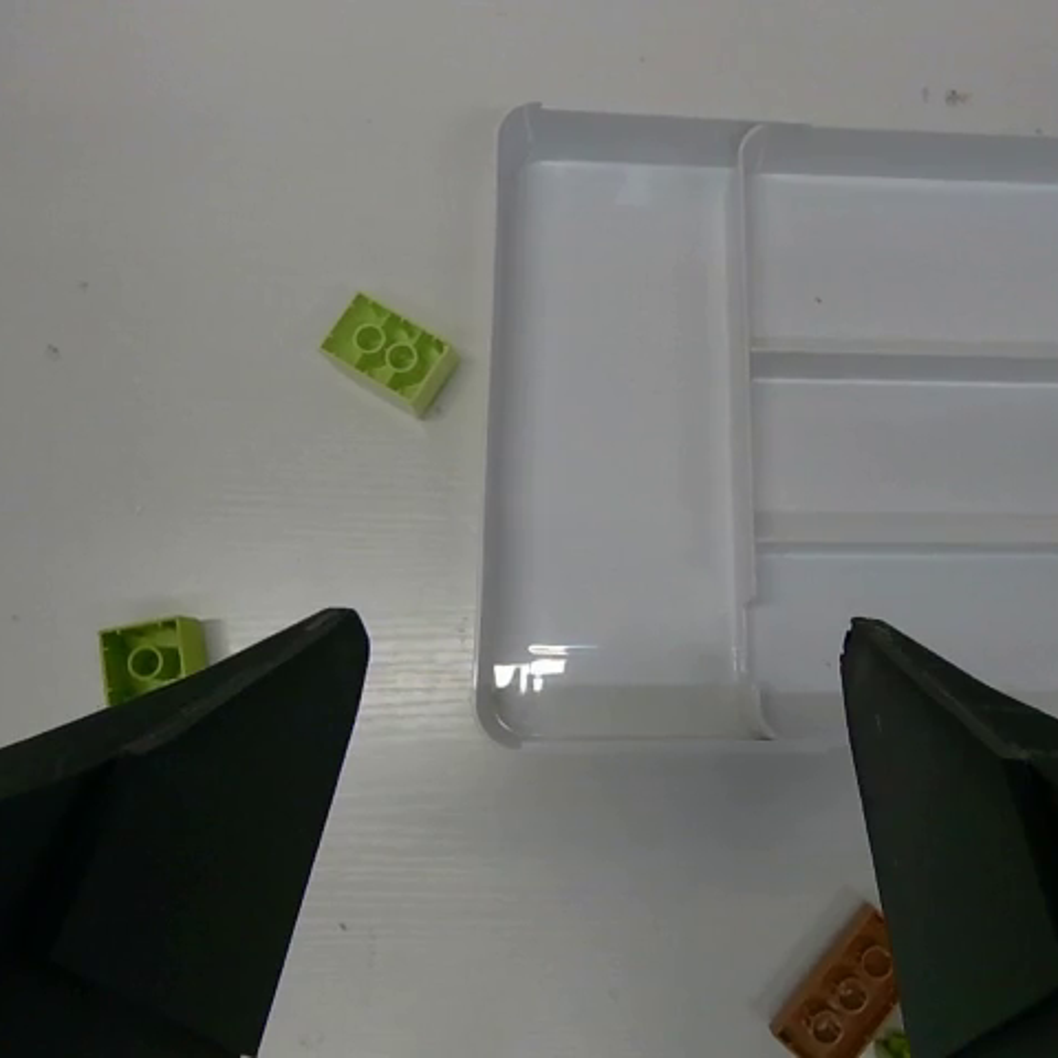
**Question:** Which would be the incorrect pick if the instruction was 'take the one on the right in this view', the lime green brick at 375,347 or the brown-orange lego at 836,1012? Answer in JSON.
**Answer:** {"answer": "the lime green brick"}

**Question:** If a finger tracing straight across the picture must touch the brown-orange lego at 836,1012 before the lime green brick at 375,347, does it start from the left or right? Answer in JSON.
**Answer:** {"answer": "right"}

